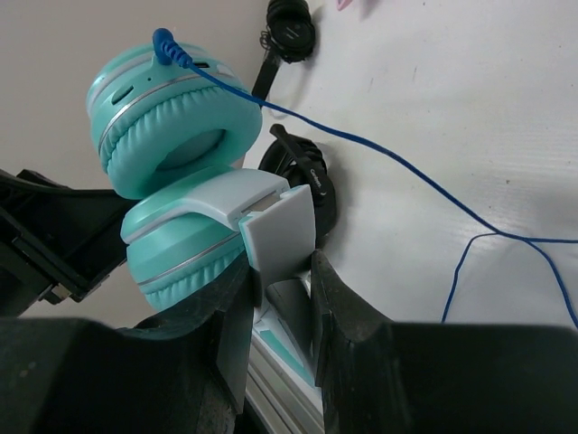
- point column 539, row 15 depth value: 10.6 in.
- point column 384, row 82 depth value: 15.7 in.
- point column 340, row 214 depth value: 16.5 in.
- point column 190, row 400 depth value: 2.4 in.
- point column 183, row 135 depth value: 5.4 in.
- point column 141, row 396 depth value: 1.8 in.
